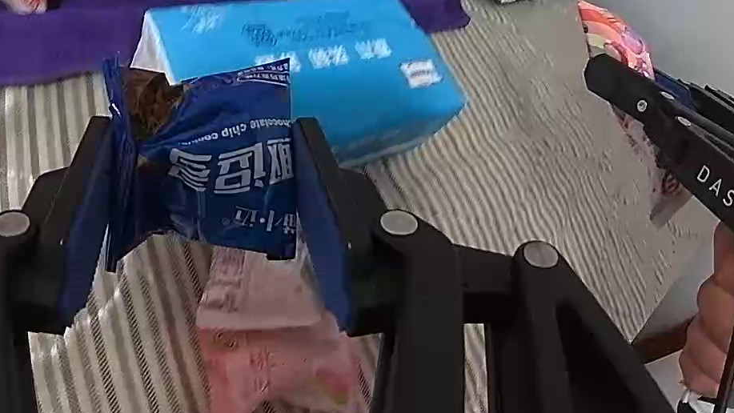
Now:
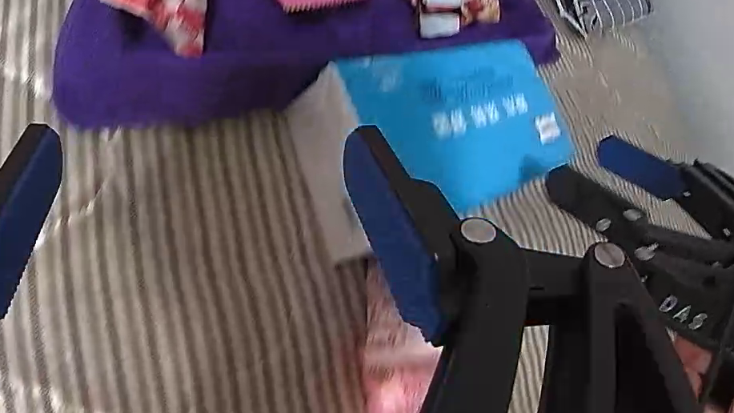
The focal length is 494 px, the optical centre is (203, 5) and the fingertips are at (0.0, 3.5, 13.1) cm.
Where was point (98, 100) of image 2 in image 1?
out of view
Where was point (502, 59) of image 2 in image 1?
[362, 6]
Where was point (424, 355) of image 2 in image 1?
[276, 323]
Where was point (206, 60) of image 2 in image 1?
[37, 17]
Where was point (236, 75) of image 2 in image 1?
[68, 31]
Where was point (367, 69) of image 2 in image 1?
[185, 14]
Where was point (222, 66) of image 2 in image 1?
[52, 22]
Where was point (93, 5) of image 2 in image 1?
out of view
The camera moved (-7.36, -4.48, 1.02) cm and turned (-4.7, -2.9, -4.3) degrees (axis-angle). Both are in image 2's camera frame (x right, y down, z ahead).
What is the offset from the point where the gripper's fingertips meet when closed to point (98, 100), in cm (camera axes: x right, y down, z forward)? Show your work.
Same point in image 1: out of view, so can't triangulate
Depth ≈ 22.2 cm
Right of the camera ≈ -4.8 cm
Down from the camera ≈ 4.4 cm
Offset = (right, down, depth) − fingertips = (-4.8, 4.4, 22.2) − (0.0, 3.5, 13.1) = (-4.8, 0.9, 9.1) cm
Is that point where the fingertips would close? no
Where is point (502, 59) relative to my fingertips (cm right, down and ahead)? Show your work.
Same point in image 1: (362, 6)
Lens distortion: too large to triangulate
Depth ≈ 24.8 cm
Right of the camera ≈ 17.4 cm
Down from the camera ≈ 3.1 cm
Offset = (right, down, depth) − fingertips = (17.4, 3.1, 24.8) − (0.0, 3.5, 13.1) = (17.4, -0.4, 11.7) cm
Is that point where the fingertips would close? no
